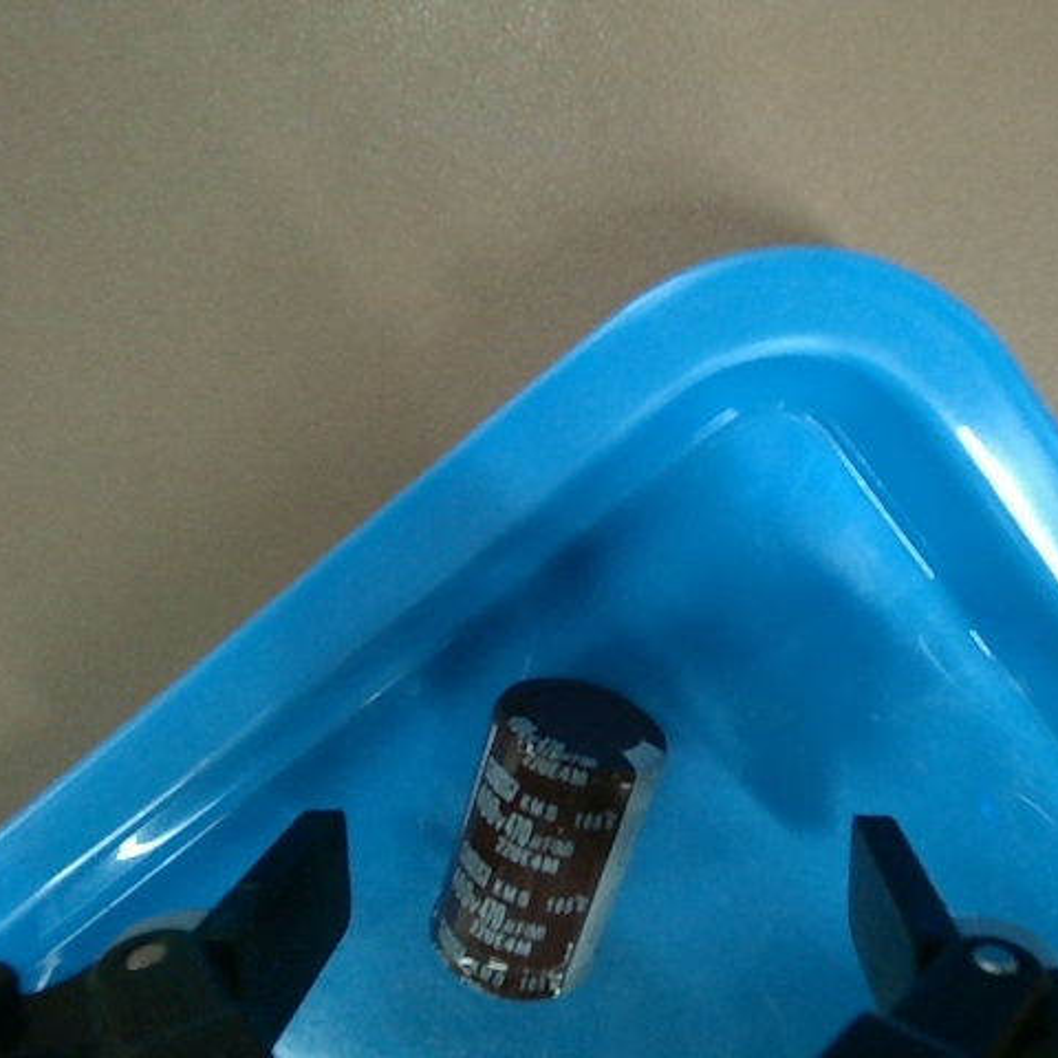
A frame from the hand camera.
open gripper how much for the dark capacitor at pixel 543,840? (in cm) about 2.7cm
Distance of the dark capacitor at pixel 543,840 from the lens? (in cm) about 13.1cm
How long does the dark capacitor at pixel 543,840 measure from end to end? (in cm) about 5.2cm
